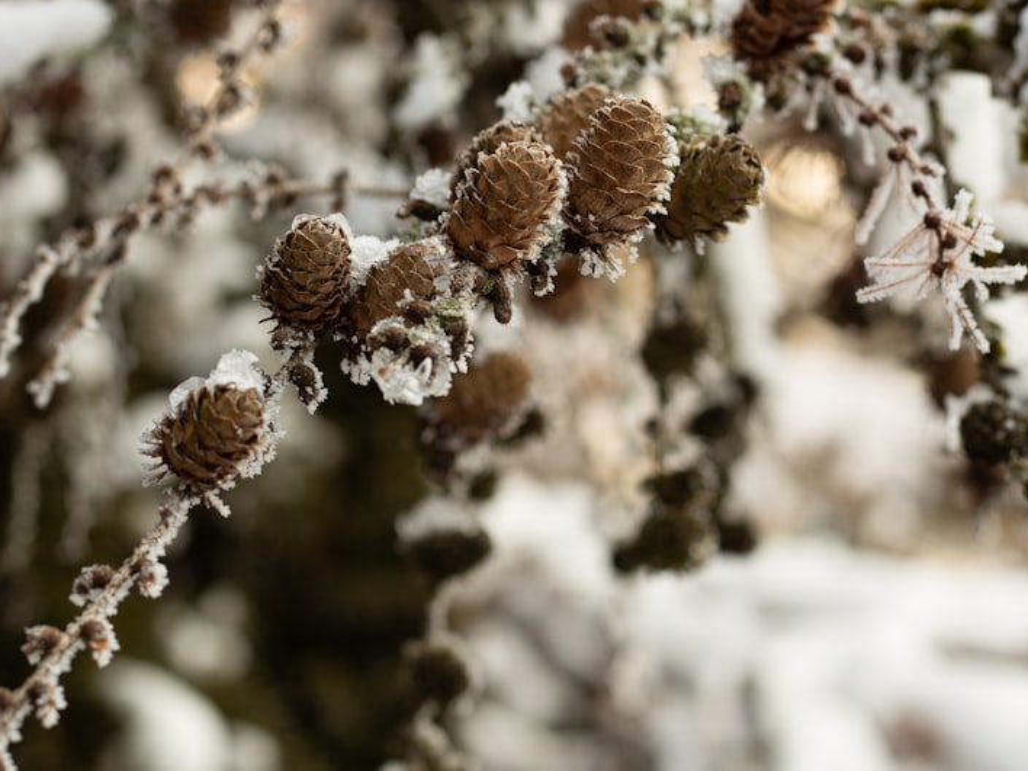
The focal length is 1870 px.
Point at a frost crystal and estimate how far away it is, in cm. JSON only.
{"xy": [944, 264], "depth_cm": 37.5}
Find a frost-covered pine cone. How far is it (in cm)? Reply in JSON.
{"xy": [619, 173], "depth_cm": 36.0}
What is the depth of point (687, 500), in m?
0.544
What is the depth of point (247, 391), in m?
0.357
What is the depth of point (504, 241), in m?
0.357
